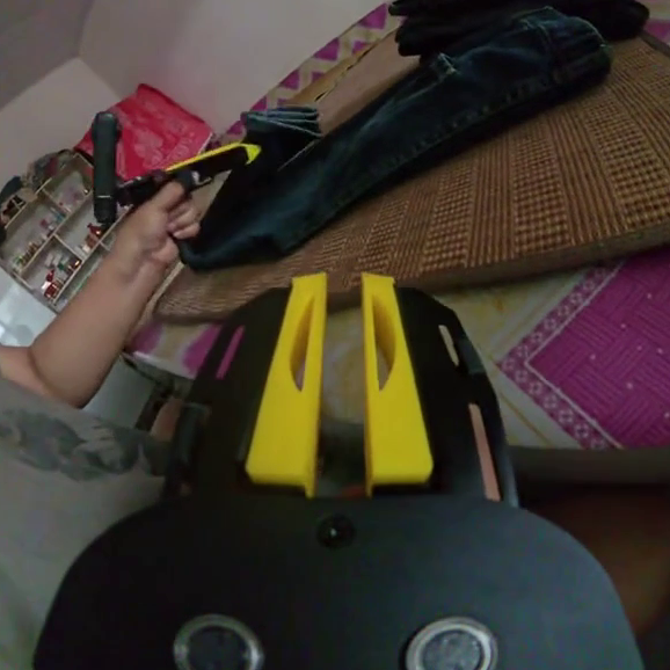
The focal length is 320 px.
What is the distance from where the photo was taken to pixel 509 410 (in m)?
0.209

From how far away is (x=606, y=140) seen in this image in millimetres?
209

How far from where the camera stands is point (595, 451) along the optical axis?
0.163 meters

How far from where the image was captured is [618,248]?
18.3cm

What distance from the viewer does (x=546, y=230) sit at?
226 millimetres

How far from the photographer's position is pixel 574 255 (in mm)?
207

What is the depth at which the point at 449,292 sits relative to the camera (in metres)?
0.290
